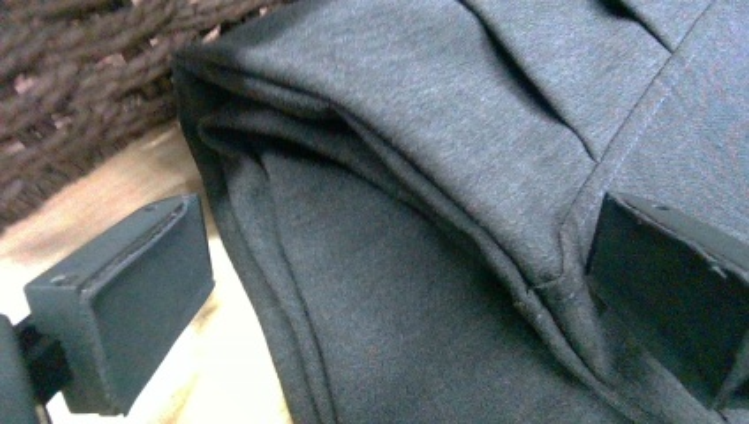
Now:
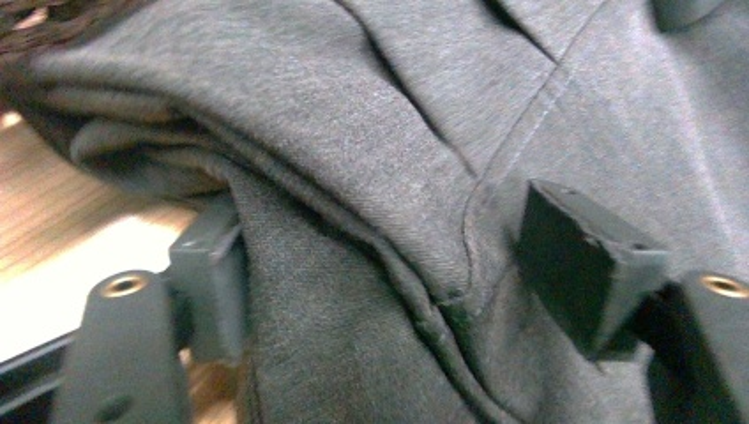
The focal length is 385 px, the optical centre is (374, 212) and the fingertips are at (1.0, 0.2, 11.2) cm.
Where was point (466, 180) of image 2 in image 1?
[583, 164]
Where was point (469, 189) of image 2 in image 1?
[585, 174]
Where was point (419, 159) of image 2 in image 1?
[521, 157]
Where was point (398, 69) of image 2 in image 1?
[517, 56]
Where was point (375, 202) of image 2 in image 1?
[480, 199]
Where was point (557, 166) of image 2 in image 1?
[678, 151]
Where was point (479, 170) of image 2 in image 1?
[598, 152]
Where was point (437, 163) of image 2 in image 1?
[541, 157]
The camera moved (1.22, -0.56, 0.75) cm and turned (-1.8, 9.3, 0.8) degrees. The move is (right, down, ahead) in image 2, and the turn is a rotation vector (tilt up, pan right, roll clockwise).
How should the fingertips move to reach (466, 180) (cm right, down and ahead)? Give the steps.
Match in image 1: (583, 164)
Lens distortion: small
Corrected for the turn = (583, 164) rotated by (1.8, -9.3, -0.8) degrees = (508, 153)
Parallax in x = 508 - 466 = 42 px
Pixels from centre = 508 - 374 = 134 px
Depth = (focal length * move right - pixels from centre * move ahead) / parallax = (385 * 1.22 - 134 * 0.75) / 42 = (469.7 - 100.5) / 42 = 369.2 / 42 = 8.8 cm
Right of the camera = (x - centre x) * depth / focal length = (466 - 374) * 8.8 / 385 = 2.1 cm
Down from the camera = (y - centre y) * depth / focal length = (180 - 212) * 8.8 / 385 = -0.7 cm
From the fingertips = (right, down, depth) - fingertips = (2.1, -0.7, 8.8) - (1.0, 0.2, 11.2) = (1.1, -0.9, -2.4) cm
Between the fingers? maybe
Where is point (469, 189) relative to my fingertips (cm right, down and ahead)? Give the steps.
Match in image 1: (585, 174)
Lens distortion: small
Corrected for the turn = (585, 174) rotated by (1.8, -9.3, -0.8) degrees = (510, 162)
Parallax in x = 510 - 469 = 41 px
Pixels from centre = 510 - 374 = 136 px
Depth = (focal length * move right - pixels from centre * move ahead) / parallax = (385 * 1.22 - 136 * 0.75) / 41 = (469.7 - 102) / 41 = 367.7 / 41 = 9.0 cm
Right of the camera = (x - centre x) * depth / focal length = (469 - 374) * 9.0 / 385 = 2.2 cm
Down from the camera = (y - centre y) * depth / focal length = (189 - 212) * 9.0 / 385 = -0.5 cm
From the fingertips = (right, down, depth) - fingertips = (2.2, -0.5, 9.0) - (1.0, 0.2, 11.2) = (1.2, -0.7, -2.2) cm
Between the fingers? maybe
